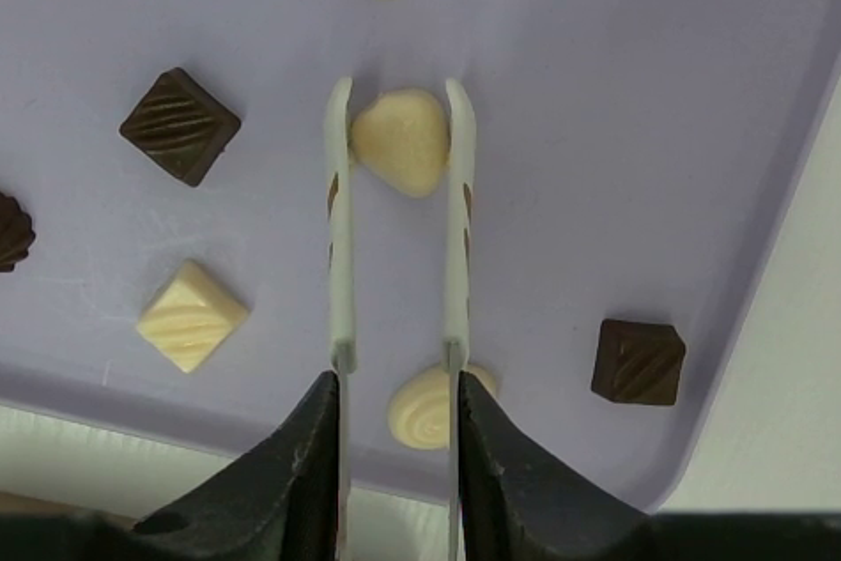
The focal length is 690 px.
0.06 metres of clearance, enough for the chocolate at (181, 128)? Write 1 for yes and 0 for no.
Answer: 1
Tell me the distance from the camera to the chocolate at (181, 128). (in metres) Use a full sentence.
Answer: In this image, the depth of the chocolate at (181, 128) is roughly 0.204 metres.
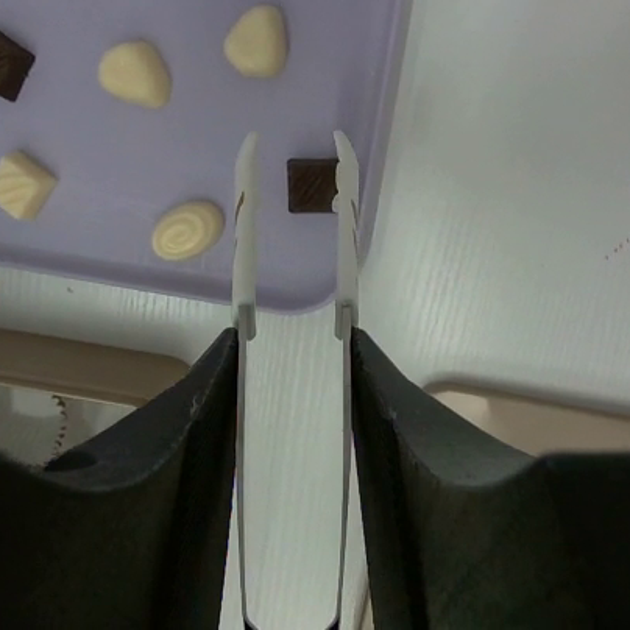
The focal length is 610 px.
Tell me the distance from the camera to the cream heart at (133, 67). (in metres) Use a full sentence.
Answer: In this image, the depth of the cream heart at (133, 67) is roughly 0.287 metres.
